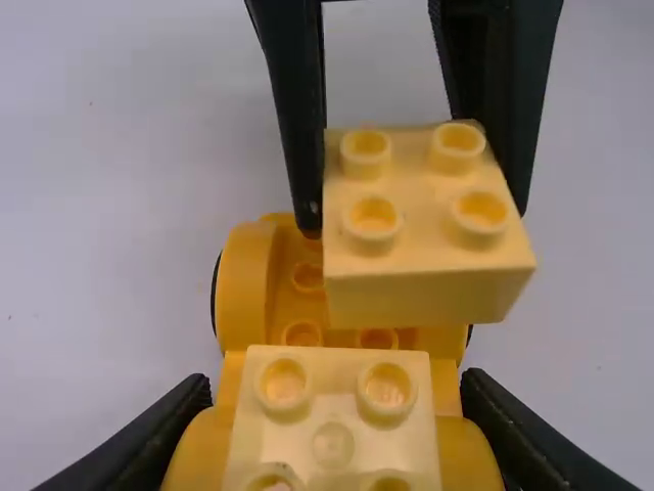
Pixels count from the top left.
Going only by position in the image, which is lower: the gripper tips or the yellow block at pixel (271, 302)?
the gripper tips
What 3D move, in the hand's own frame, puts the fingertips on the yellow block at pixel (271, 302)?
0.015 metres left, 0.023 metres up, 0.005 metres forward
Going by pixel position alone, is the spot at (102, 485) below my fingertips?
yes
